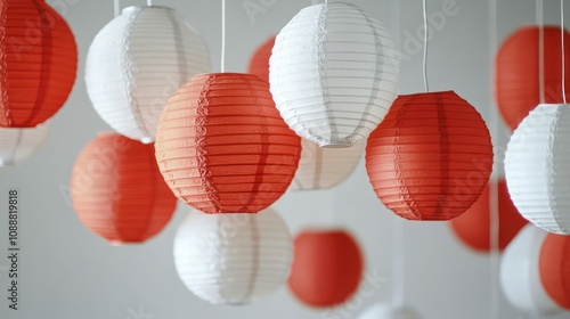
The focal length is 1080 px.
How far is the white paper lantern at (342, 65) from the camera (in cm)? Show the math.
Edges: (333, 2), (333, 147)
True size: about 24.8 cm
Size in the image = 147 - 2 = 145 px
Depth = focal length * true size / size in the image = 1080 * 24.8 / 145 = 184.7 cm
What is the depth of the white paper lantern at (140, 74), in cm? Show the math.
Edges: (182, 18), (100, 117)
True size: about 26.7 cm
Size in the image = sqrt((182 - 100)^2 + (117 - 18)^2) = 129 px
Depth = focal length * true size / size in the image = 1080 * 26.7 / 129 = 223.5 cm
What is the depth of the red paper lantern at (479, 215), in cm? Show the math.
Edges: (453, 232), (505, 182)
True size: about 22.2 cm
Size in the image = sqrt((505 - 453)^2 + (232 - 182)^2) = 72 px
Depth = focal length * true size / size in the image = 1080 * 22.2 / 72 = 333.0 cm
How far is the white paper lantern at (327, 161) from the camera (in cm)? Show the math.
Edges: (290, 188), (366, 140)
True size: about 20.9 cm
Size in the image = sqrt((366 - 290)^2 + (188 - 140)^2) = 90 px
Depth = focal length * true size / size in the image = 1080 * 20.9 / 90 = 250.8 cm
